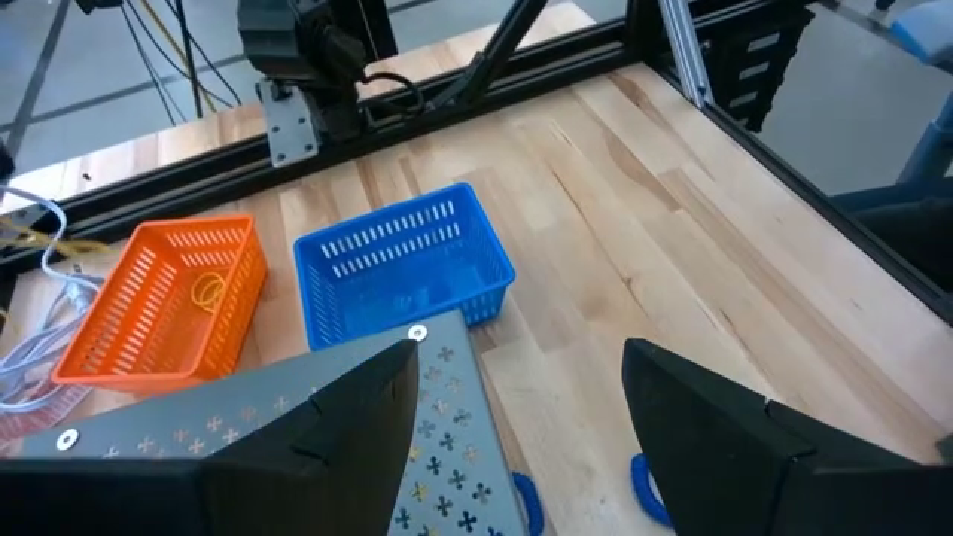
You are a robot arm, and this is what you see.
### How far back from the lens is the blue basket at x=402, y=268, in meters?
0.428m.

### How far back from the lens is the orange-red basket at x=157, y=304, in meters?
0.429m.

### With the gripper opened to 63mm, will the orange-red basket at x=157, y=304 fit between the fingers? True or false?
False.

